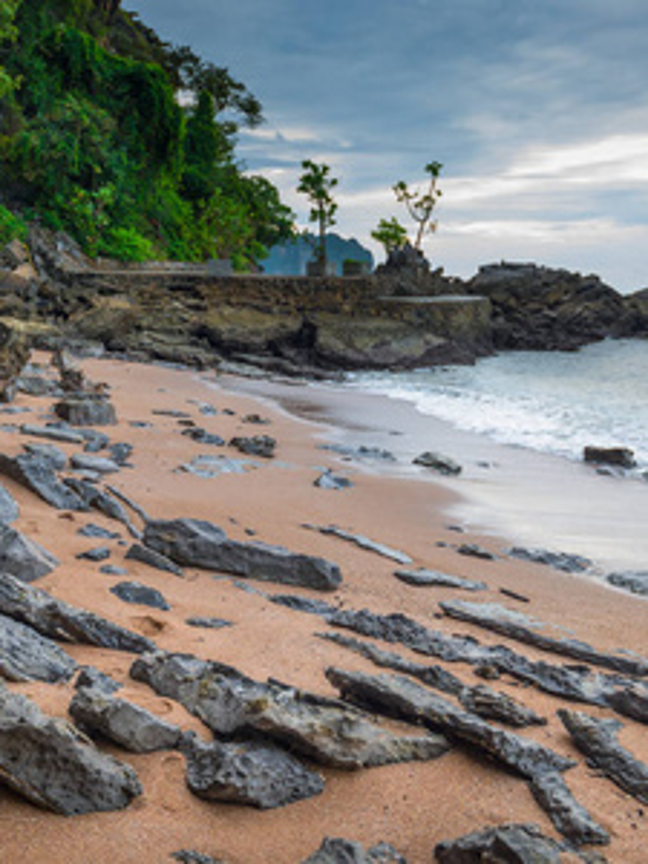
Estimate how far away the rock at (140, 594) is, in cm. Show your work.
Endpoints: (110, 589), (168, 602)
True size: about 34.1 cm
Apparent size = sqrt((168 - 110)^2 + (602 - 589)^2) = 59 px
Focal length: about 750 px
Distance from the camera = focal length * true size / apparent size = 750 * 34.1 / 59 = 433.5 cm
